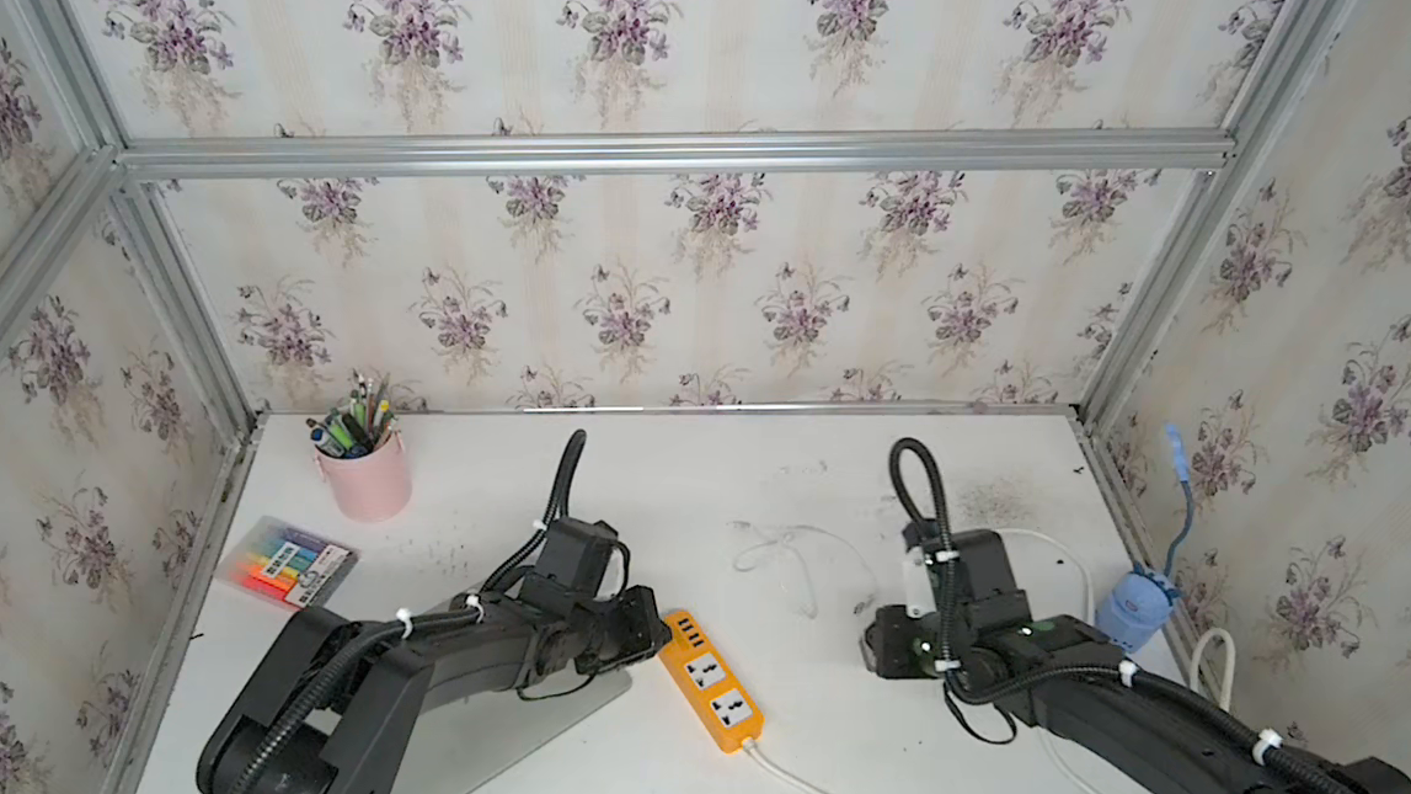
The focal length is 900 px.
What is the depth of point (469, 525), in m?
1.092
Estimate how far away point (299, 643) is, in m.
0.530
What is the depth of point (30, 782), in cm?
83.8
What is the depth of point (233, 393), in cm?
118.7
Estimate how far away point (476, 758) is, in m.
0.899
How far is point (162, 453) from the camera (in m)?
1.083
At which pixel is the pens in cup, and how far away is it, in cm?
(367, 421), 104.9 cm
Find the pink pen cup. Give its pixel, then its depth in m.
(375, 486), 1.043 m
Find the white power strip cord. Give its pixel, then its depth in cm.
(760, 789), 89.7 cm
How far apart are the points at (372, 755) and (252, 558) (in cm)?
63.9
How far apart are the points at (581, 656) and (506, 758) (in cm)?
15.1
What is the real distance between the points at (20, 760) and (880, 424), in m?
1.061
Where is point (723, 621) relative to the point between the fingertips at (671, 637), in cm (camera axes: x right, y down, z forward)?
5.9, -1.2, 3.8
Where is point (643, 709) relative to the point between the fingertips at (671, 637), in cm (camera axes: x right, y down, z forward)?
-2.9, 7.4, -1.3
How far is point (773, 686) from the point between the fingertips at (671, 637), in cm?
11.9
